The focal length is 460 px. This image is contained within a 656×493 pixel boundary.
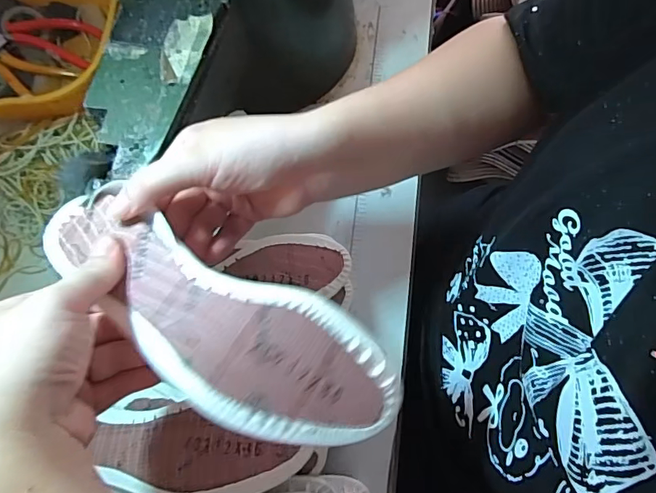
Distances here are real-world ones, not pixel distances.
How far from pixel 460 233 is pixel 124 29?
0.372m

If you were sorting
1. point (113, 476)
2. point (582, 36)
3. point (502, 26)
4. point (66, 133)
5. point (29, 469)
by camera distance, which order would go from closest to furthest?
1. point (29, 469)
2. point (582, 36)
3. point (502, 26)
4. point (113, 476)
5. point (66, 133)

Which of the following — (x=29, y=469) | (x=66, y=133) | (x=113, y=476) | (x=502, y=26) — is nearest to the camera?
(x=29, y=469)

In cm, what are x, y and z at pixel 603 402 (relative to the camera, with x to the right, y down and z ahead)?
(11.6, 6.5, 18.3)

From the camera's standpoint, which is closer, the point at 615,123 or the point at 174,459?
the point at 615,123

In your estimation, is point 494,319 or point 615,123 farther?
point 494,319

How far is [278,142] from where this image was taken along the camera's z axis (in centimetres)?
27.9

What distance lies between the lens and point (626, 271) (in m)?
0.209

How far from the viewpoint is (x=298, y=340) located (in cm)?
25.9

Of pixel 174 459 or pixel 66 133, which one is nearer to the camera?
pixel 174 459

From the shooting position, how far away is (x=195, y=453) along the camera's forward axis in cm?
35.5

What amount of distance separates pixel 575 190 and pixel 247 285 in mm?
183

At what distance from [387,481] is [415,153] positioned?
28.9 cm

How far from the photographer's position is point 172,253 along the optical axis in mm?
277

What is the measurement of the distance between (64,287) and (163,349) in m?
0.056

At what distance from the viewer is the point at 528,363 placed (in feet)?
0.835

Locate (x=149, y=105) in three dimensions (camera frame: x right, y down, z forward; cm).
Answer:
(-11.7, -9.6, 32.6)

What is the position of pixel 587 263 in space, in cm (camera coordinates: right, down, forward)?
(13.5, 0.8, 22.4)

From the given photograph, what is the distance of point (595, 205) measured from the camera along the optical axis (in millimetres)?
214

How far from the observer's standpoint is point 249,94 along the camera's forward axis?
493 millimetres

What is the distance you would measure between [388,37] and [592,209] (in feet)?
1.312

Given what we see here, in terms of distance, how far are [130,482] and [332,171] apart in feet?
0.868

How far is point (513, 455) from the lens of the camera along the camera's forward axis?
0.286 meters
